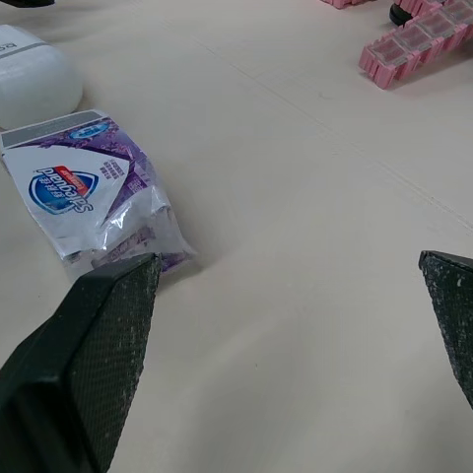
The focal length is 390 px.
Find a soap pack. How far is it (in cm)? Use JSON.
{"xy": [92, 197], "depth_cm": 17.3}
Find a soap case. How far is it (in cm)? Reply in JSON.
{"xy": [12, 74], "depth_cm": 23.0}
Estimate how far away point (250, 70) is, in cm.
30.3
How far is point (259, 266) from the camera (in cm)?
17.8
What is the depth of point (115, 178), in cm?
17.9
